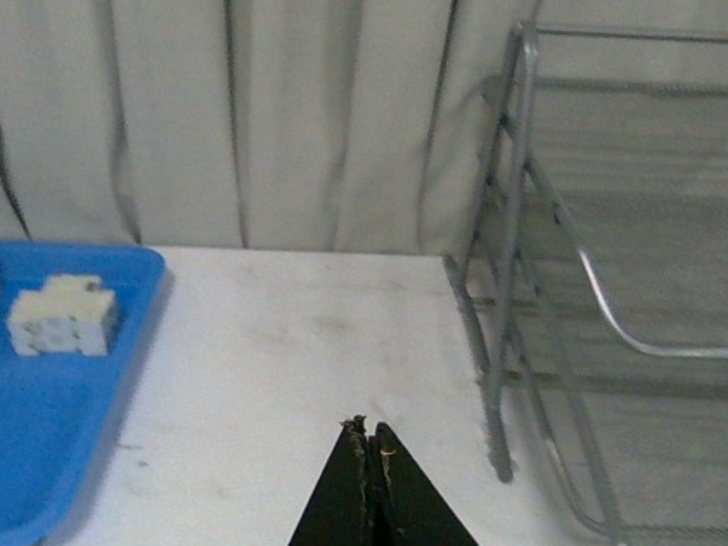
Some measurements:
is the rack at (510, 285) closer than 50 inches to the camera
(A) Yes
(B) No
(A)

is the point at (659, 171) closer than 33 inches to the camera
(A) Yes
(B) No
(A)

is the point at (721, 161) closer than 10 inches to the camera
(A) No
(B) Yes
(A)

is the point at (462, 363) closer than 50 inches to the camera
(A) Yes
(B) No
(A)

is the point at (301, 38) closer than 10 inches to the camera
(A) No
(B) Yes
(A)

